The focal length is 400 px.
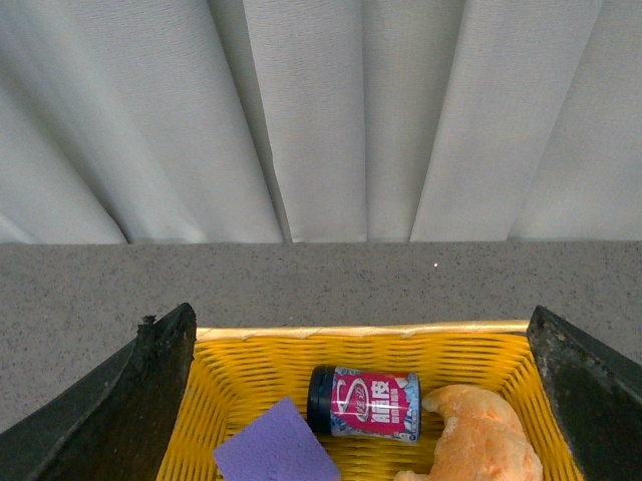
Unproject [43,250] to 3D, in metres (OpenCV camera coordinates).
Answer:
(-0.322, 0.004, 0.461)

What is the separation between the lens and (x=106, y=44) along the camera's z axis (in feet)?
0.845

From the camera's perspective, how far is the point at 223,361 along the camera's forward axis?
0.314 m

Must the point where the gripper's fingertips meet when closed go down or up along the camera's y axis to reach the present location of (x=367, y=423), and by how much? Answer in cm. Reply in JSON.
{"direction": "down", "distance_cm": 10.2}

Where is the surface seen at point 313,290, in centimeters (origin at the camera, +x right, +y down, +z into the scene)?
(-0.7, 4.3, 39.3)

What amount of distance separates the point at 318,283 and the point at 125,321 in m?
0.193

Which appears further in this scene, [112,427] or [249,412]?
[249,412]

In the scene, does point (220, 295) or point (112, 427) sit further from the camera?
point (220, 295)

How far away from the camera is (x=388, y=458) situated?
288 millimetres

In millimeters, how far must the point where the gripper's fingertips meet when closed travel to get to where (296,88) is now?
200

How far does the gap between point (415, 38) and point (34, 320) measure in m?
0.434

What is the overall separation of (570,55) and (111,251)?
1.502 feet

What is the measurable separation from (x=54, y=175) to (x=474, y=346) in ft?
1.312

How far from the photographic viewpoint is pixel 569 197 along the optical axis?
0.363 metres

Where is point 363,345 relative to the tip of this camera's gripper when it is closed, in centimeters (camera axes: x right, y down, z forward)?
(2.2, 5.5, 19.7)

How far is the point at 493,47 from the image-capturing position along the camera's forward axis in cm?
23.2

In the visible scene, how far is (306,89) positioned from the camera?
0.261 metres

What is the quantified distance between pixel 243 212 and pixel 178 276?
3.98 inches

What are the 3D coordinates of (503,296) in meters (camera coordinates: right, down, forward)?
(0.170, 0.046, 0.371)

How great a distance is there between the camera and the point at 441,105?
29.2 cm

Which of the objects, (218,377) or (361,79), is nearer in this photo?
(361,79)

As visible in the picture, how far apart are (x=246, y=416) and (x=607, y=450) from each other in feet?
0.935

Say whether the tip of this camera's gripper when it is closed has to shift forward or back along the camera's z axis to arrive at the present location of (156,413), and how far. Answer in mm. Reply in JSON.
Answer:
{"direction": "back", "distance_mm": 20}

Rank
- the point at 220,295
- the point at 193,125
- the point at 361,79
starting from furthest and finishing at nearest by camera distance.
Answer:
1. the point at 220,295
2. the point at 193,125
3. the point at 361,79

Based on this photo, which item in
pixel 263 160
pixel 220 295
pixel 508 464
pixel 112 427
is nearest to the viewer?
pixel 112 427

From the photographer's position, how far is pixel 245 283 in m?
0.406

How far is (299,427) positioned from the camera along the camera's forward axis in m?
0.251
